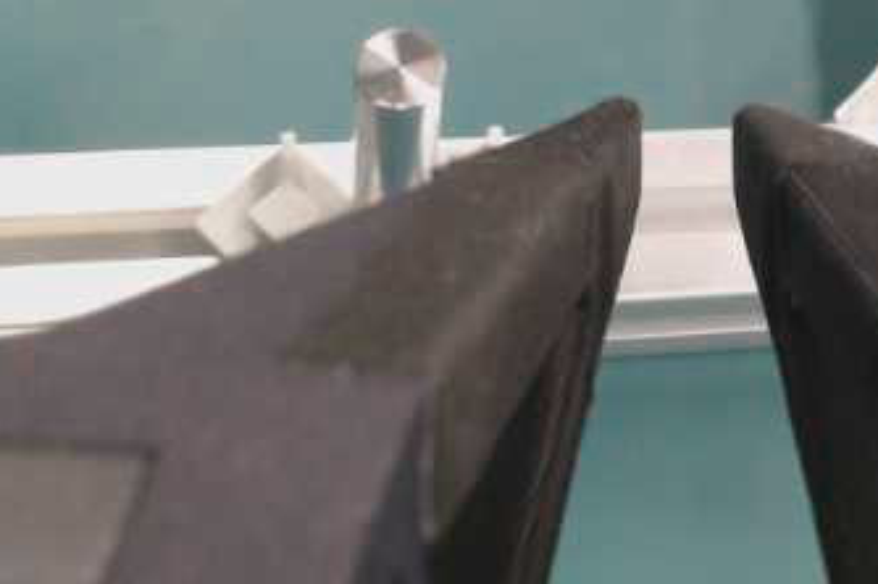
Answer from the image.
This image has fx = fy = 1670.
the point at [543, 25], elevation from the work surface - 0 mm
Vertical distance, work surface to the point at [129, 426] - 218 mm
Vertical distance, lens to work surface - 282 mm
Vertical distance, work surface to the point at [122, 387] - 215 mm
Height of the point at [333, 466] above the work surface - 221 mm
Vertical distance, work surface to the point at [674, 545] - 0 mm
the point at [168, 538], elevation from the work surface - 222 mm
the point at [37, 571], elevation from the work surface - 222 mm
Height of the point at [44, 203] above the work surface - 30 mm
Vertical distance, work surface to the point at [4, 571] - 222 mm
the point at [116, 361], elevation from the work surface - 214 mm
